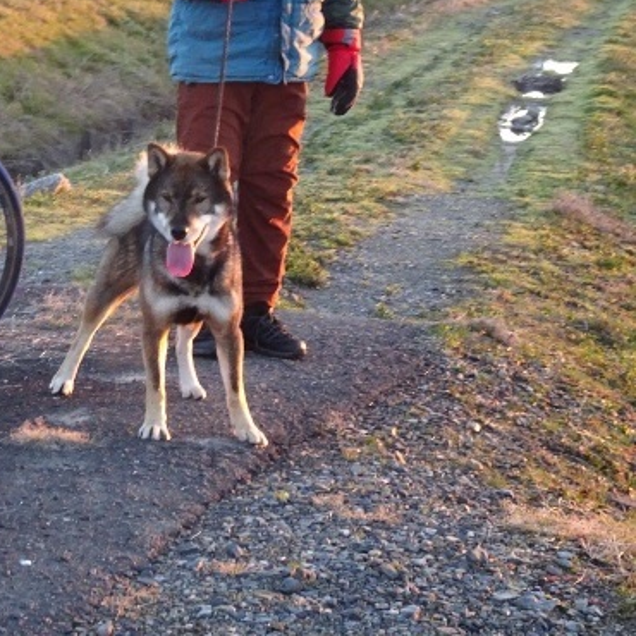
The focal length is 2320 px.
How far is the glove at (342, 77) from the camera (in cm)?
610.0
